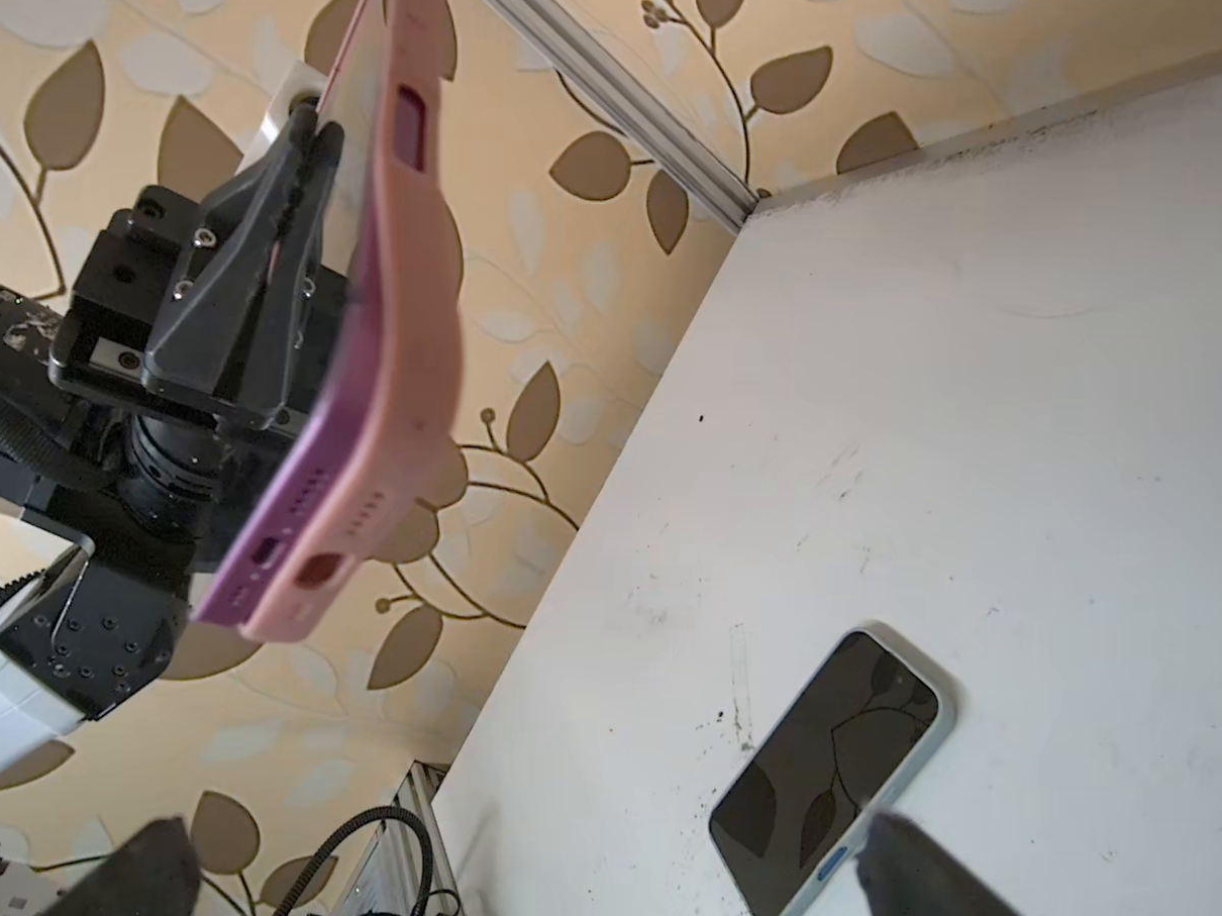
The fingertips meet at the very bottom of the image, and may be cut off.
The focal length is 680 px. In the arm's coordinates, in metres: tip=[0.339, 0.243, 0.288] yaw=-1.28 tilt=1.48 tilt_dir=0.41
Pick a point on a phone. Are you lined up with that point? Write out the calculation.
Phone: pixel (870, 717)
Spot straight below the gripper: below the image
Error right in the image: about -0.053 m
Error up in the image: about 0.175 m
Image right, in the arm's axes = (cos(yaw), sin(yaw)) = (cos(-1.28), sin(-1.28)) = (0.287, -0.958)
Image up, in the arm's axes = (-sin(yaw), cos(yaw)) = (0.958, 0.287)
Move = error right * image right + error up * image up = -0.053 * (0.287, -0.958) + 0.175 * (0.958, 0.287) = (0.152, 0.101) m
Target = tip + move = (0.339, 0.243) + (0.152, 0.101) = (0.491, 0.344) m
Length of the move = sqrt(0.152^2 + 0.101^2) = 0.182 m
Lined up (within 0.02 m)? 0.182 >= 0.02, so no
